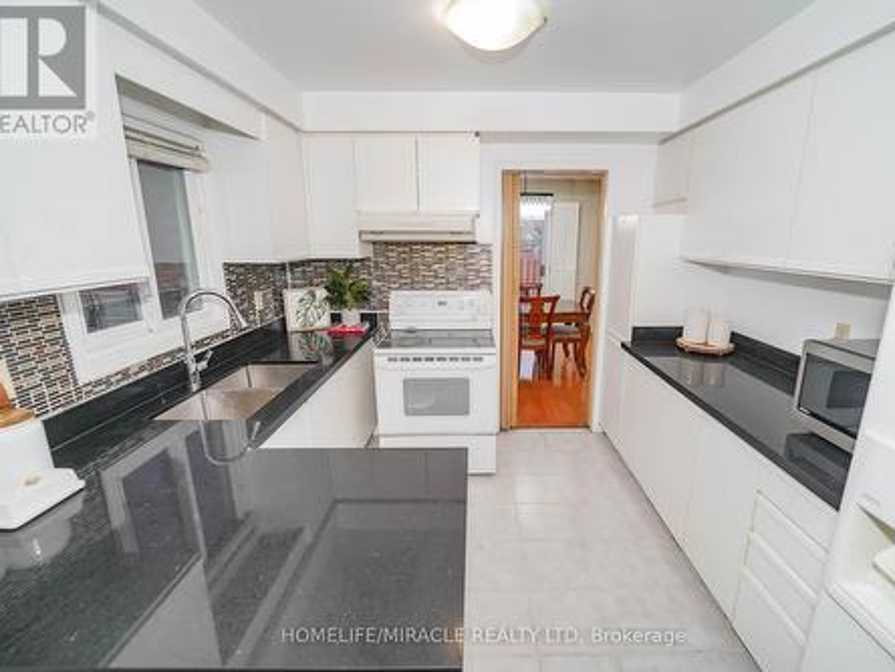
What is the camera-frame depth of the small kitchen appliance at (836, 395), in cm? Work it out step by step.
Opposite edges: (871, 338), (848, 452)
Physical span across the view ≈ 35.7 cm
Span in pixels = √((871 − 848)² + (452 − 338)²) = 116 px
Focal length ≈ 390 px
Distance from the camera = focal length × physical span ÷ span in pixels = 390 × 35.7 ÷ 116 = 120.0 cm
